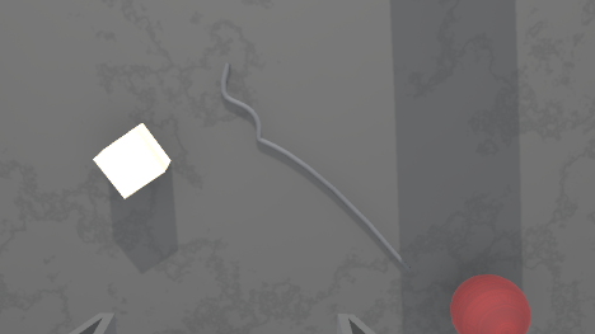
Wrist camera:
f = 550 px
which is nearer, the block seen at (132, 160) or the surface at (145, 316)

the block seen at (132, 160)

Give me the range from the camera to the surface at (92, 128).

38.9 cm

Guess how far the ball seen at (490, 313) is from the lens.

39.8 cm

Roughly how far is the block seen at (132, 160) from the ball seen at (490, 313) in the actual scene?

27.1 cm

